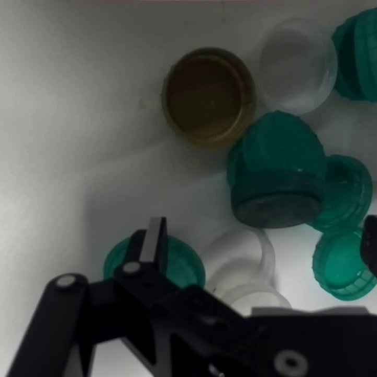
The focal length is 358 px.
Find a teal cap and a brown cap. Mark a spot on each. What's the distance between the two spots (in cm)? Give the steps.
Teal cap: at (341, 264), depth ~ 19.6 cm
Brown cap: at (209, 96), depth ~ 15.3 cm
Difference across the image ~ 11.0 cm
Depth difference = 19.6 - 15.3 = 4.3 cm
Total distance = sqrt(difference across the image**2 + depth difference**2) = sqrt(11.0**2 + 4.3**2) = 11.8 cm
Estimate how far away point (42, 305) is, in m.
0.098
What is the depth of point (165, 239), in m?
0.144
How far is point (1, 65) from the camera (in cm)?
13.3
